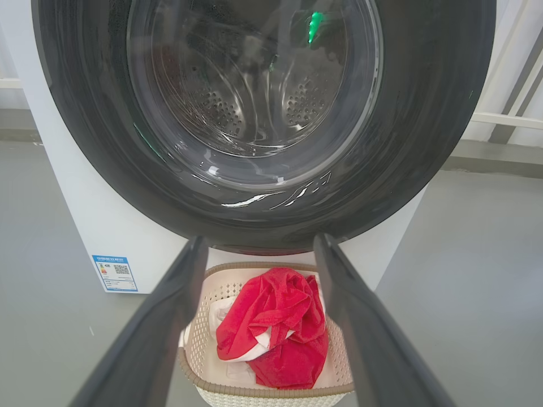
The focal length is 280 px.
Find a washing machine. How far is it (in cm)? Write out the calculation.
Pixel: (251, 122)
Edges: (44, 146), (453, 146)
Size in pixels = 453 - 44 = 409 px
Actual size ≈ 57.5 cm
Depth = focal length * actual size / size in pixels = 280 * 57.5 / 409 = 39.4 cm
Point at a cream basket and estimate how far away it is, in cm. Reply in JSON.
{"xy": [226, 277], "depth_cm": 55.6}
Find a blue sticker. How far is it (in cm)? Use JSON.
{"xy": [113, 266], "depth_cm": 58.8}
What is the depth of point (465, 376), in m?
0.557
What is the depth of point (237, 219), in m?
0.450
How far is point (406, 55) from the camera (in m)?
0.310
